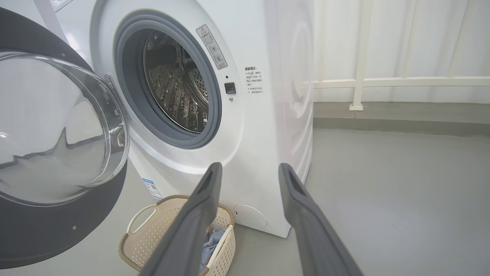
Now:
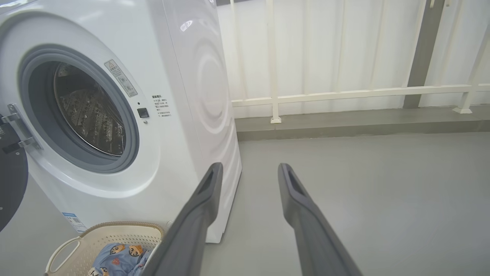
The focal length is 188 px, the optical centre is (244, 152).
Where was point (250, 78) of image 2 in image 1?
[330, 56]
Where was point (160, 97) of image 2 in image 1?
[254, 69]
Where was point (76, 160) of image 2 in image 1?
[159, 132]
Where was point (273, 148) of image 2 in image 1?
[350, 140]
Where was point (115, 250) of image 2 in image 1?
hidden
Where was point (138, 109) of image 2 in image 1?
[225, 84]
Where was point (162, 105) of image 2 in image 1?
[255, 79]
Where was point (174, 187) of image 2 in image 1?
[250, 172]
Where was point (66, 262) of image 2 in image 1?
[143, 226]
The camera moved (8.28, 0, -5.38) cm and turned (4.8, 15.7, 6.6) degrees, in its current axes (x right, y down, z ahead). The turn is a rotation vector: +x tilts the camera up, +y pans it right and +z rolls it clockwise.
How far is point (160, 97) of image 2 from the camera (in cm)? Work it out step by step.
In image 1: (254, 69)
Lens distortion: small
Corrected for the turn = (254, 69) rotated by (-4.8, -15.7, -6.6) degrees = (194, 87)
Disparity in x = 194 - 160 = 34 px
Pixels from centre = 194 - 244 = -50 px
Depth = (focal length × move right - pixels from centre × move ahead) / disparity = (188 × 8.28 - (-50) × (-5.38)) / 34 = (1556.64 - 269) / 34 = 1287.64 / 34 = 37.9 cm
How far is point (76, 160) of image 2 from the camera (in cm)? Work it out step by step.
In image 1: (159, 132)
Lens distortion: small
Corrected for the turn = (159, 132) rotated by (-4.8, -15.7, -6.6) degrees = (85, 161)
Disparity in x = 85 - 76 = 9 px, too small to triangulate
Depth by eye ≈ 53.2 cm
